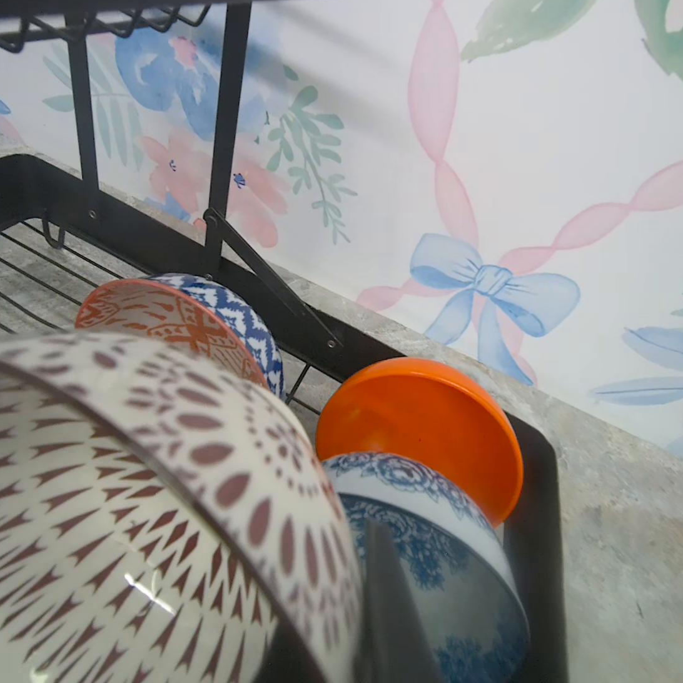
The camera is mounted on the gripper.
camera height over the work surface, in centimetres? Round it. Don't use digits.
twenty-six centimetres

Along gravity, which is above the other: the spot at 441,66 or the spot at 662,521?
the spot at 441,66

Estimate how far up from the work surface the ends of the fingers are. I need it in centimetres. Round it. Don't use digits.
sixteen centimetres

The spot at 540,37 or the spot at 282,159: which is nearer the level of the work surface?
the spot at 282,159

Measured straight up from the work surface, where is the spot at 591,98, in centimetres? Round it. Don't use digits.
twenty-two centimetres

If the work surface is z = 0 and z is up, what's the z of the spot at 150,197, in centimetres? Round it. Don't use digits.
zero centimetres

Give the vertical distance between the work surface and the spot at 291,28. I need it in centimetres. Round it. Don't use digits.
eighteen centimetres

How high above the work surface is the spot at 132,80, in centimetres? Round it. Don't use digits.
ten centimetres

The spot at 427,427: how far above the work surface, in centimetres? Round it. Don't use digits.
eight centimetres

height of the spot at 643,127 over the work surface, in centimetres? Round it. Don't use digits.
twenty-two centimetres

